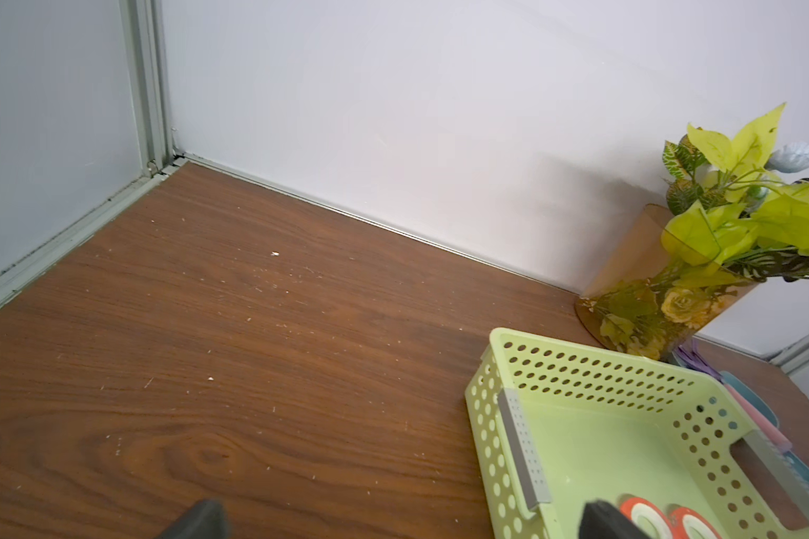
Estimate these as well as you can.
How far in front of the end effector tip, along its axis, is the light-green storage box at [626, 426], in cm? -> Approx. 25.1 cm.
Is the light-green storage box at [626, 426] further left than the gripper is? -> No.
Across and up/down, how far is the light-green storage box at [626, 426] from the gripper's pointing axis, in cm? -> Right 26.2 cm, then down 21.9 cm.
